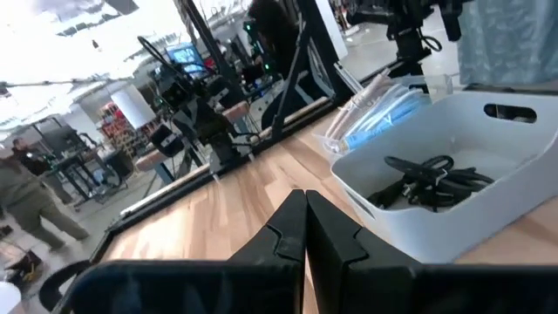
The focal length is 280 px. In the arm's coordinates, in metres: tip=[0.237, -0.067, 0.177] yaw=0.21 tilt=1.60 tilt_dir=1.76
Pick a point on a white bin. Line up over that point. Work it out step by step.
White bin: at (488, 149)
Where the gripper would land: below the picture
Error right in the picture ≈ 0.200 m
Error up in the picture ≈ 0.232 m
Picture right, in the arm's axes = (cos(yaw), sin(yaw)) = (cos(0.21), sin(0.21)) = (0.978, 0.208)
Picture up, in the arm's axes = (-sin(yaw), cos(yaw)) = (-0.208, 0.978)
Move = error right × picture right + error up × picture up = 0.200 × (0.978, 0.208) + 0.232 × (-0.208, 0.978) = (0.147, 0.268) m
Target = tip + move = (0.237, -0.067) + (0.147, 0.268) = (0.384, 0.201) m
Distance to move = √(0.147² + 0.268²) = 0.306 m
Lined up to begin with (within 0.02 m)? 0.306 ≥ 0.02, so no
